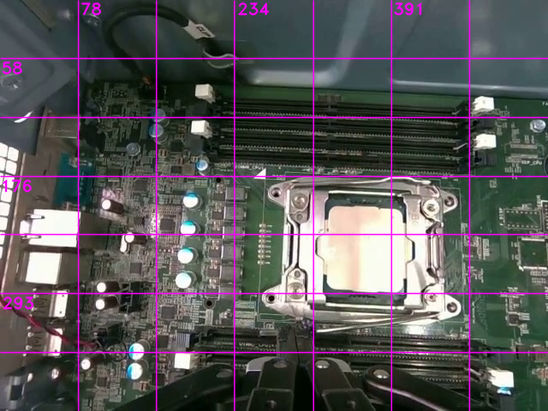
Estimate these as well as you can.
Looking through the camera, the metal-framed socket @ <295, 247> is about 7.0 inches away.
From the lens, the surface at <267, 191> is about 7.4 inches away.
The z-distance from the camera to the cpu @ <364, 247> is 6.8 inches.
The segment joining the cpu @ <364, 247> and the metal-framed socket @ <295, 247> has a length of 1.4 inches.
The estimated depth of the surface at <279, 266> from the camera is 7.1 inches.
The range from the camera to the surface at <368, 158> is 7.4 inches.
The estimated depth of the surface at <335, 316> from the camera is 6.9 inches.
